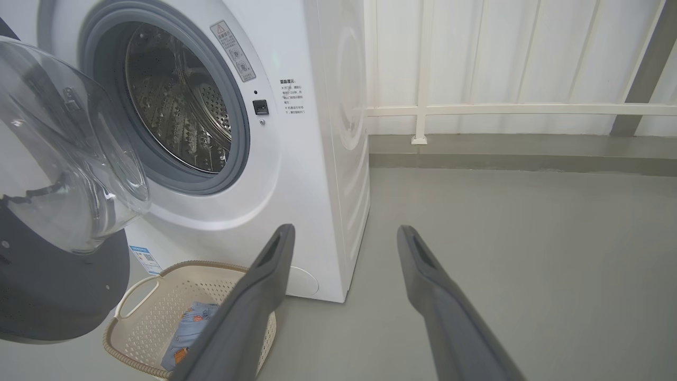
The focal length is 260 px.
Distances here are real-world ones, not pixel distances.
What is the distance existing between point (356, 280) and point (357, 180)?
0.262 metres

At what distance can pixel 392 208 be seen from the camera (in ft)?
3.088

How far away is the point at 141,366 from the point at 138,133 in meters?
0.461

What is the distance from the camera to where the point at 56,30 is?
0.407 m

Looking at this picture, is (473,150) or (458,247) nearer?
(458,247)

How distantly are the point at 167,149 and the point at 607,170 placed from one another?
1517 mm

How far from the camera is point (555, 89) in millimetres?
1015

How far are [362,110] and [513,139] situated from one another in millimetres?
896

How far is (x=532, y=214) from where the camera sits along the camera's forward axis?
833 millimetres

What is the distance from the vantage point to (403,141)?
127.4 centimetres

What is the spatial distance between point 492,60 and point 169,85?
1170 mm

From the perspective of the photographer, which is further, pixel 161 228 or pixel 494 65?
pixel 494 65

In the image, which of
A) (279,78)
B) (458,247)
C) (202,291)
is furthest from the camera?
(458,247)

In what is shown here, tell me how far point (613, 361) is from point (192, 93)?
1210 millimetres

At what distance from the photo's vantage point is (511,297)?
1.946ft

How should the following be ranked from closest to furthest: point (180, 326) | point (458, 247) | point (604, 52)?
1. point (180, 326)
2. point (458, 247)
3. point (604, 52)

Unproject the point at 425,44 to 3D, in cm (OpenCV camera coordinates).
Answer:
(34.5, -65.4, 100.5)

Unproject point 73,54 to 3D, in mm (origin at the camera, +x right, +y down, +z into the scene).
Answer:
(-456, -272, 423)

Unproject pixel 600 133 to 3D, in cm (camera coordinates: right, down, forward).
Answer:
(120.1, -35.8, 113.0)

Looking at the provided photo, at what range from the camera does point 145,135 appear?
1.856 ft

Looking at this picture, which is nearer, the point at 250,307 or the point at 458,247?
the point at 250,307

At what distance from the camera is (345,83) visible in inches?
19.26

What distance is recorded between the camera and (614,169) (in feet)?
3.182
